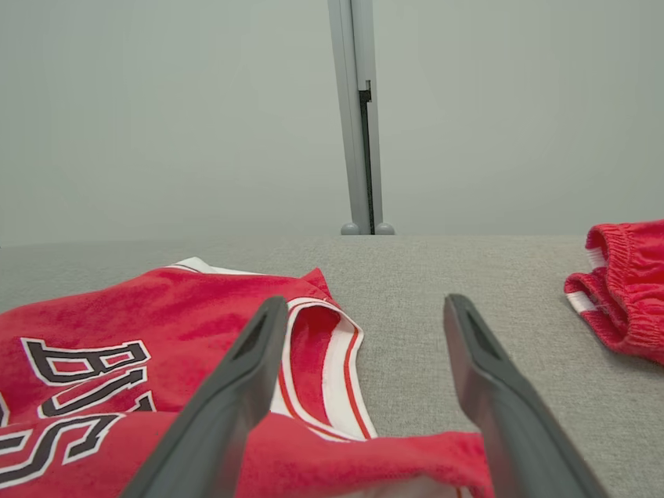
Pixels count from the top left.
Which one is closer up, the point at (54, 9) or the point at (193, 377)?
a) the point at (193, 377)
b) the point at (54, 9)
a)
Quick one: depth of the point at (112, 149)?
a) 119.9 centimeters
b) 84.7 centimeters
b)
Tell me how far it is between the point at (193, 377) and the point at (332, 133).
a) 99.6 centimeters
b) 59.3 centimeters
b)
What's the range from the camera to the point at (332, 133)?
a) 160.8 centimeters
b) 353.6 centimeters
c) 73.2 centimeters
c)
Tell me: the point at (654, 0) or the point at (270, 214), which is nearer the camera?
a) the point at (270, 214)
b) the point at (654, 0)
b)
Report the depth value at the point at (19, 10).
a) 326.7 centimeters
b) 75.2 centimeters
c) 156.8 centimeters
b)
